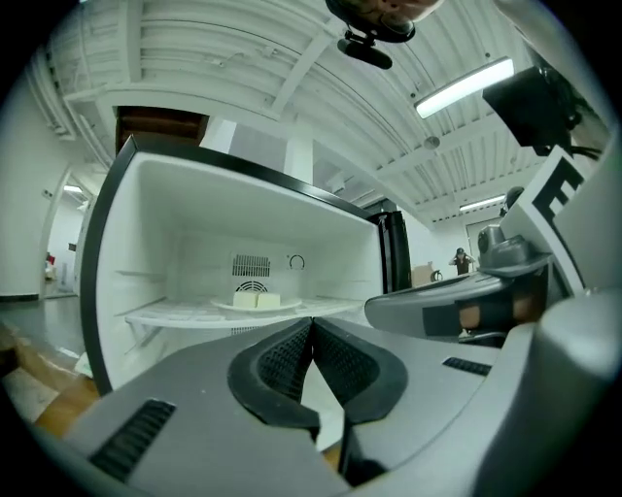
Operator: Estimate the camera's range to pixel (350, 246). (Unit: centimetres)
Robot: 42.8 cm or so.
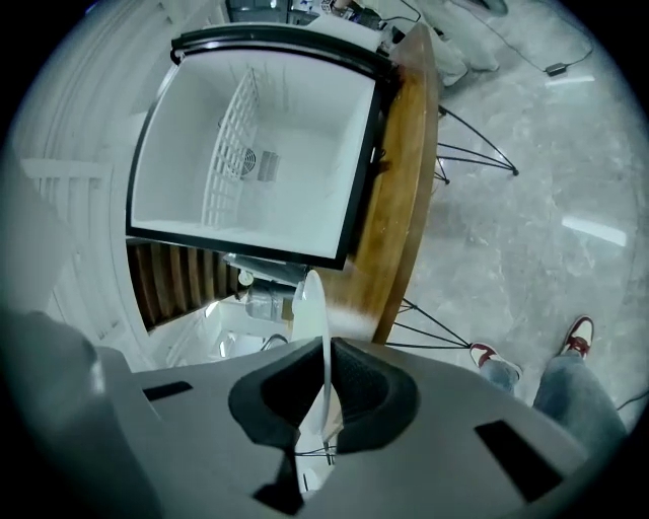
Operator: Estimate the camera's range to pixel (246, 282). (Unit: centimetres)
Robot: 150.1 cm or so.
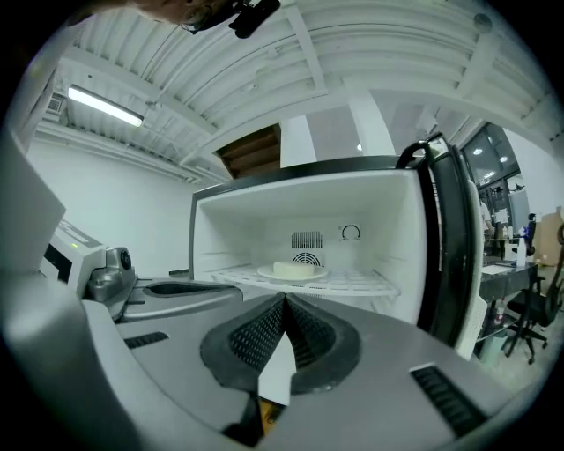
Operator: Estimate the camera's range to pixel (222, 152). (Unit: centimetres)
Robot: 293.6 cm or so.
